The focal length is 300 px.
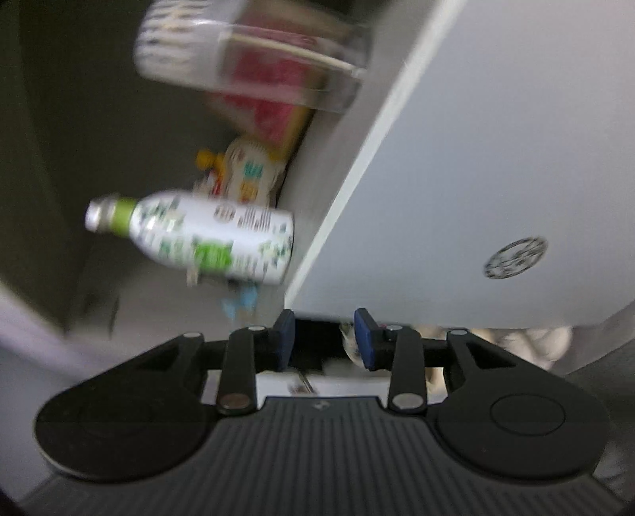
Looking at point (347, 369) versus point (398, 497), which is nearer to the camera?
point (398, 497)

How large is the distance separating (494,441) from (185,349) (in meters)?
0.085

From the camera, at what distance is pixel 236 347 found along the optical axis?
0.085 m

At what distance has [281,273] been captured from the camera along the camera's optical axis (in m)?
0.250

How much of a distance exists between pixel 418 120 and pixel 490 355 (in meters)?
0.100

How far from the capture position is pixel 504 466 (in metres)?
0.034

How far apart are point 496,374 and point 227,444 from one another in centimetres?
6.4

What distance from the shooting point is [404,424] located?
0.050 meters

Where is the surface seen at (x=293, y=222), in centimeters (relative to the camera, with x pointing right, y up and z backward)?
(-2.6, 2.9, -25.2)

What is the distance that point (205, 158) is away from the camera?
0.454 meters

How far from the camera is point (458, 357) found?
0.074 m

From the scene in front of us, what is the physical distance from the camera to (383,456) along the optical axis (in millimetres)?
43

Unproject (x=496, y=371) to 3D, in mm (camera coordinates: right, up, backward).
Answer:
(44, -29, -62)

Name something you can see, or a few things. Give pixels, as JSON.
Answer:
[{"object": "clear container", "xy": [254, 52]}, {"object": "white spray bottle", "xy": [214, 238]}]

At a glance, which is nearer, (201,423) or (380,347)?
(201,423)

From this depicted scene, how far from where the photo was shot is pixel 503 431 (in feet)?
0.140

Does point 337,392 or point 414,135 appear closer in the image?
point 414,135

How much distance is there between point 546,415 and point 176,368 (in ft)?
0.297
